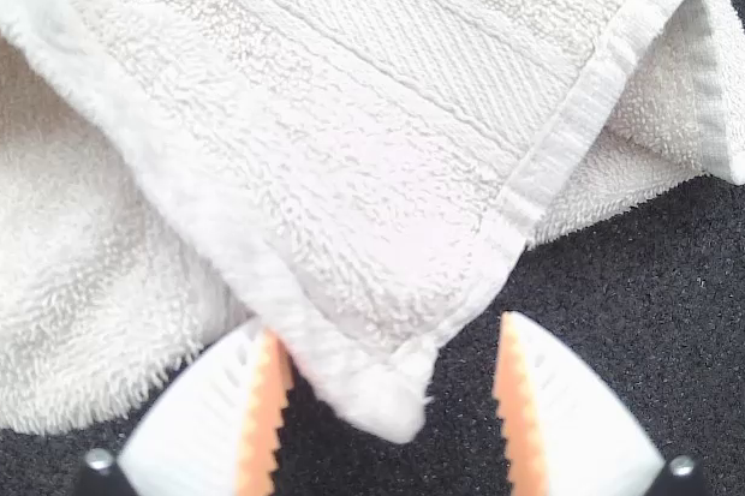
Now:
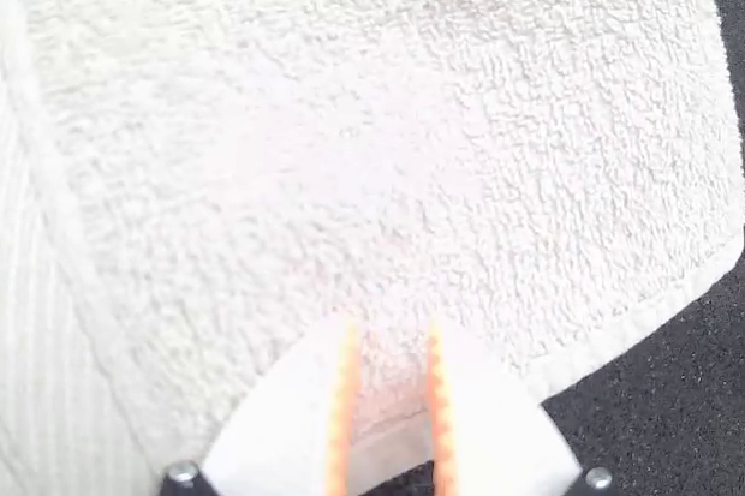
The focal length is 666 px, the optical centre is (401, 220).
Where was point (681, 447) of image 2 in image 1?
[722, 379]
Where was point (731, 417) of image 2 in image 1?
out of view
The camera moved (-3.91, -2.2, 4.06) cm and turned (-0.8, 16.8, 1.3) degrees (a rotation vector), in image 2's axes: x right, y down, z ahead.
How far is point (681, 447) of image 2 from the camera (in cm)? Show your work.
Same point in image 1: (722, 379)
Lens distortion: too large to triangulate
Depth ≈ 18.2 cm
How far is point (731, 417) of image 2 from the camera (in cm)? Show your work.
Same point in image 1: out of view, so can't triangulate
Depth ≈ 19.8 cm
